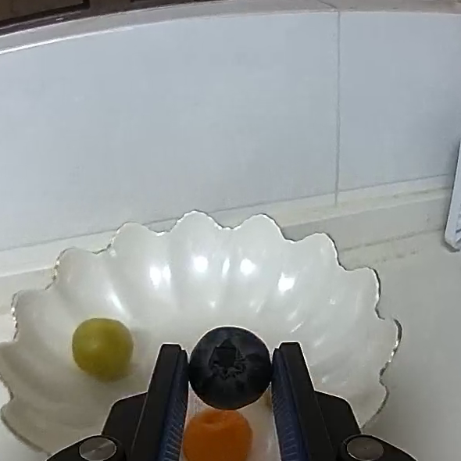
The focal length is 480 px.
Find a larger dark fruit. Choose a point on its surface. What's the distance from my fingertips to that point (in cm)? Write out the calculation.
Where the fingertips would meet: pixel (233, 360), depth ≈ 12.9 cm
Larger dark fruit: pixel (228, 369), depth ≈ 12.0 cm
Forward = object depth − fingertip depth = 12.0 − 12.9 = -0.9 cm
Right of the fingertips ≈ -0.1 cm
Down from the fingertips ≈ 0.0 cm
Total distance = √(forward² + right² + down²) = √((-0.9)² + (-0.1)² + 0.0²) = 0.9 cm
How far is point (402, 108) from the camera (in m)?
0.46
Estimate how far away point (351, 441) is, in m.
0.08
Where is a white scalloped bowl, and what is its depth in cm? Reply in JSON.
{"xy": [176, 284], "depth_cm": 43.4}
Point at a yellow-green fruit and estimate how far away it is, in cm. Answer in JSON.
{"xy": [102, 344], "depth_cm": 34.3}
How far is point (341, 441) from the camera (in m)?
0.08
